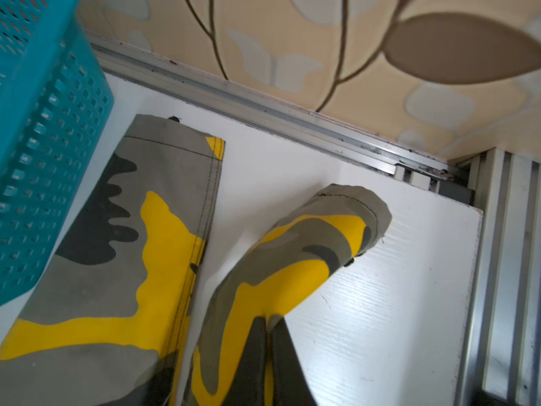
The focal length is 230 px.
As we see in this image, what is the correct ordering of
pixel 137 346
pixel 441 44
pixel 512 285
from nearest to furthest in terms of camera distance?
1. pixel 441 44
2. pixel 137 346
3. pixel 512 285

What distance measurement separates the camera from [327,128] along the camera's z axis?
28.6cm

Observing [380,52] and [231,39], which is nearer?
[380,52]

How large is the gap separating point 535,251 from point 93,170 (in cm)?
43.9

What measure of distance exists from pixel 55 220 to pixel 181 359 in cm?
15.8

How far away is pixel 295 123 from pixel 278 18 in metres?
0.11

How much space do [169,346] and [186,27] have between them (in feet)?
0.98

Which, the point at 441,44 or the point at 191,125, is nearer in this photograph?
the point at 441,44

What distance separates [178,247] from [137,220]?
0.05 meters

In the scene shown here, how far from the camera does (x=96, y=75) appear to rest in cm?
19.2

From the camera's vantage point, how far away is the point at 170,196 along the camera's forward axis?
0.22 metres

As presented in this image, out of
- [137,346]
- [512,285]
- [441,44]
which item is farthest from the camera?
[512,285]

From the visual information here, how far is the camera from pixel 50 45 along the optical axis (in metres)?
0.13

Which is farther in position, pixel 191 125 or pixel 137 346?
pixel 191 125

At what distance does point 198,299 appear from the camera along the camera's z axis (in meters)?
0.20

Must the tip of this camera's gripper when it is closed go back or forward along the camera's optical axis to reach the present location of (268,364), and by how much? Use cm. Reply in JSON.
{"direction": "back", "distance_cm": 2.3}

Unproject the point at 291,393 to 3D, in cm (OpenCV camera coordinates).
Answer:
(0.5, 4.6, 6.0)

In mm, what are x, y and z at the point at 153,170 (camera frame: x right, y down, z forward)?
(-113, -30, 217)

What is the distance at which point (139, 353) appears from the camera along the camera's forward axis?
195mm

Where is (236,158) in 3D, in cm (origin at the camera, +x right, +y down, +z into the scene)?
(-3.4, -4.3, 22.9)

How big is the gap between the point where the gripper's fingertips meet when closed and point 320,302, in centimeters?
12.8

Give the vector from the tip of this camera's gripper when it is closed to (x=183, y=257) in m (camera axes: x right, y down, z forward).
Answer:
(-0.078, -0.001, 0.114)

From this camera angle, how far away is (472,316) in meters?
0.21

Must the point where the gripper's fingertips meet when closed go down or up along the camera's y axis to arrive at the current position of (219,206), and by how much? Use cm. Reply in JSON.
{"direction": "up", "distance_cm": 4.5}

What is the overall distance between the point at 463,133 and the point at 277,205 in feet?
0.69

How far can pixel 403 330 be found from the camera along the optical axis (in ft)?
0.68

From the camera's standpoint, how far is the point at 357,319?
0.681 ft
